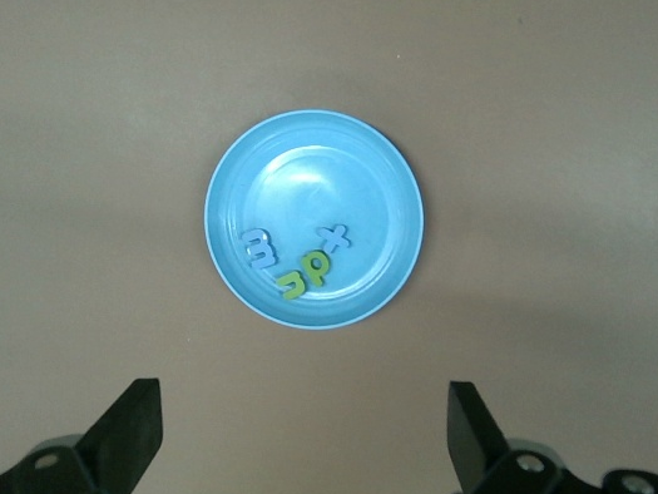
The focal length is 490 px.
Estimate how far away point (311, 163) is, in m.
0.46
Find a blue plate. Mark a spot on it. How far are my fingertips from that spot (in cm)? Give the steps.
Where the fingertips would meet: at (304, 408), depth ≈ 16.4 cm
Blue plate: at (315, 206), depth ≈ 46.0 cm
Forward = object depth - fingertip depth = 46.0 - 16.4 = 29.6 cm
Right of the fingertips ≈ -0.8 cm
Down from the fingertips ≈ -8.0 cm
Straight-line distance = √(forward² + right² + down²) = √(29.6² + (-0.8)² + (-8.0)²) = 30.7 cm
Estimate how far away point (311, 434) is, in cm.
49.1
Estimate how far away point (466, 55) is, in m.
0.43
